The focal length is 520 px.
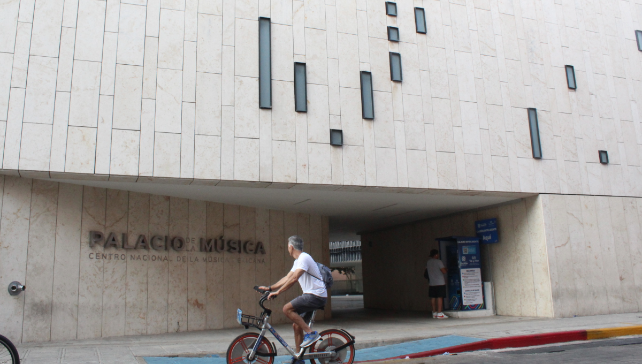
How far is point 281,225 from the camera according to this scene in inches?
532

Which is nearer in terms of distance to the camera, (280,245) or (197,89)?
(197,89)

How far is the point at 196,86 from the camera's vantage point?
10008mm

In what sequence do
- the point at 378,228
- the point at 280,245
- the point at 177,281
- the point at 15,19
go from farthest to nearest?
the point at 378,228 > the point at 280,245 > the point at 177,281 > the point at 15,19

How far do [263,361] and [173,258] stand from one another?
19.5 ft

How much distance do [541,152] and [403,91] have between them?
4049 mm

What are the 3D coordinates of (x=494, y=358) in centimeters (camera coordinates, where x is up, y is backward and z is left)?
(-245, -718, -241)

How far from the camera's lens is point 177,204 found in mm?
11578

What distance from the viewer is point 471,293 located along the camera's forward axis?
1374 cm

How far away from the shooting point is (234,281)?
12.2 meters

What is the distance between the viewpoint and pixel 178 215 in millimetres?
11531

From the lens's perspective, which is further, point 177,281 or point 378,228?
point 378,228

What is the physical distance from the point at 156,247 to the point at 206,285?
146cm

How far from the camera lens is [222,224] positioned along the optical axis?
12.2m

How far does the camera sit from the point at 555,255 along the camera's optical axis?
12523 mm

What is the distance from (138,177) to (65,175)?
1.24m

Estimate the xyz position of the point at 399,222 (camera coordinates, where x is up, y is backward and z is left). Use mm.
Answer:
(-1365, -17234, -2631)

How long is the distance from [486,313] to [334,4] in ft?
29.0

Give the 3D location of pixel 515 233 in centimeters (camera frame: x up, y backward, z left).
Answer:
(-134, -1345, -506)

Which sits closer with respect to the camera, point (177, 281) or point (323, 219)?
point (177, 281)

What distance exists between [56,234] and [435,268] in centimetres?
898

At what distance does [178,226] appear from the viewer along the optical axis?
11.5 m

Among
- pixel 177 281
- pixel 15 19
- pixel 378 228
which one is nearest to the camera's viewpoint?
pixel 15 19
